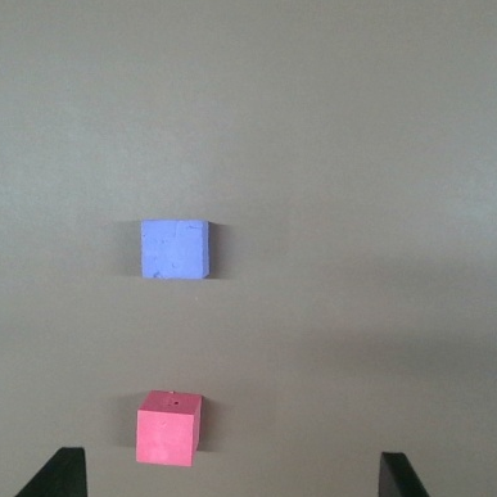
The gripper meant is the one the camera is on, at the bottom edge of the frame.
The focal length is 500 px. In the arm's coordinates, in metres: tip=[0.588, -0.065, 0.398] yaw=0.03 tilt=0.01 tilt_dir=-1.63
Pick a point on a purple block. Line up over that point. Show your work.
Purple block: at (175, 249)
Spot straight below the gripper: (256, 311)
Gap right in the picture: about -0.079 m
Gap up in the picture: about 0.072 m
Picture right, in the arm's axes = (cos(yaw), sin(yaw)) = (cos(0.03), sin(0.03)) = (1.000, 0.030)
Picture up, in the arm's axes = (-sin(yaw), cos(yaw)) = (-0.030, 1.000)
Move = gap right * picture right + gap up * picture up = -0.079 * (1.000, 0.030) + 0.072 * (-0.030, 1.000) = (-0.081, 0.070) m
New position = tip + move = (0.588, -0.065) + (-0.081, 0.070) = (0.507, 0.005) m
Distance to move = sqrt((-0.081)^2 + 0.070^2) = 0.107 m
Lined up to begin with (within 0.02 m)? 0.107 >= 0.02, so no
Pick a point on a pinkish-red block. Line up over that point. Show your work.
Pinkish-red block: at (167, 429)
Spot straight below the gripper: (256, 311)
Gap right in the picture: about -0.096 m
Gap up in the picture: about -0.118 m
Picture right, in the arm's axes = (cos(yaw), sin(yaw)) = (cos(0.03), sin(0.03)) = (1.000, 0.030)
Picture up, in the arm's axes = (-sin(yaw), cos(yaw)) = (-0.030, 1.000)
Move = gap right * picture right + gap up * picture up = -0.096 * (1.000, 0.030) + (-0.118) * (-0.030, 1.000) = (-0.092, -0.121) m
New position = tip + move = (0.588, -0.065) + (-0.092, -0.121) = (0.496, -0.186) m
Distance to move = sqrt((-0.092)^2 + (-0.121)^2) = 0.152 m
Lined up to begin with (within 0.02 m)? 0.152 >= 0.02, so no
